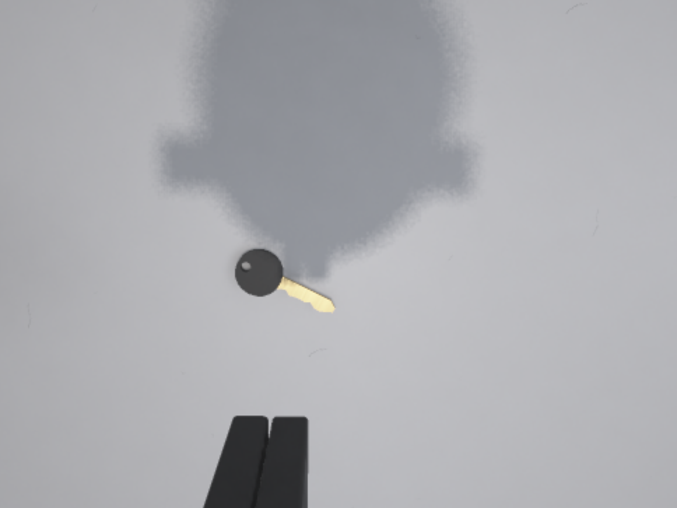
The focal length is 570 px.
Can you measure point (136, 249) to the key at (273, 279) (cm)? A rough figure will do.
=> Straight line: 6 cm.
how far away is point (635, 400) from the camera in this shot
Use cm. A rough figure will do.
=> The depth is 24 cm.
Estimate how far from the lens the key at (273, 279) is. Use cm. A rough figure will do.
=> About 23 cm.
